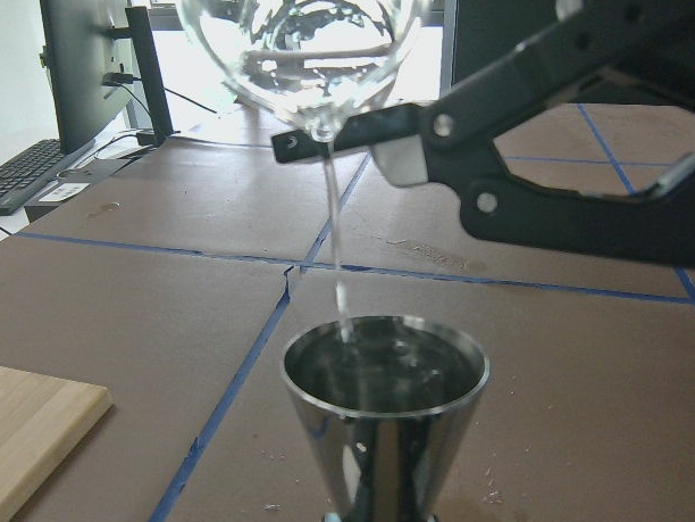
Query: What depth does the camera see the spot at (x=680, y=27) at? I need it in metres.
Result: 0.098 m
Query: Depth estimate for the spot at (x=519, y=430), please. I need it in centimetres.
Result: 38.4 cm
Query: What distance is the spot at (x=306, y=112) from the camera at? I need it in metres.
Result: 0.115 m
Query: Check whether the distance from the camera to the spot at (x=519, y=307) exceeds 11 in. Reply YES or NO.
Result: YES
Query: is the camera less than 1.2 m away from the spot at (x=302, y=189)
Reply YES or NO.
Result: YES
